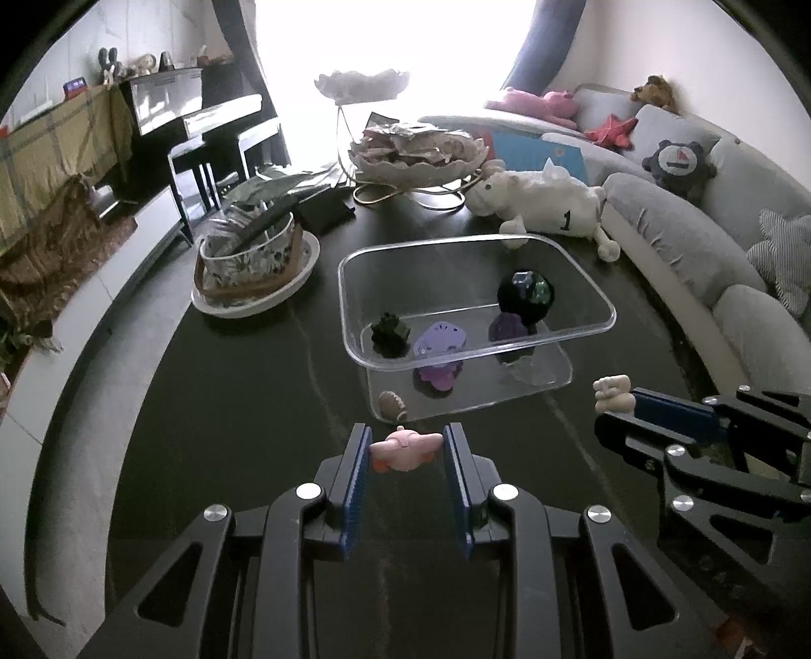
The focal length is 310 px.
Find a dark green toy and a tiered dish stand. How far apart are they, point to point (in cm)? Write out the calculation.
Dark green toy: pixel (389, 330), depth ≈ 31.6 cm
Tiered dish stand: pixel (416, 157), depth ≈ 46.0 cm
Gap across the image ≈ 31.0 cm
Depth gap = 46.0 - 31.6 = 14.4 cm
Total distance = sqrt(gap across the image^2 + depth gap^2) = sqrt(31.0^2 + 14.4^2) = 34.2 cm
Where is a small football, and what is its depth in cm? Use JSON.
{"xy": [393, 404], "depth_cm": 26.5}
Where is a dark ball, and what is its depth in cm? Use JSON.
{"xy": [526, 294], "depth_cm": 30.6}
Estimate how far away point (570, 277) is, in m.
0.287
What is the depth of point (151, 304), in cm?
105.5
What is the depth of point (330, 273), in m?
0.422
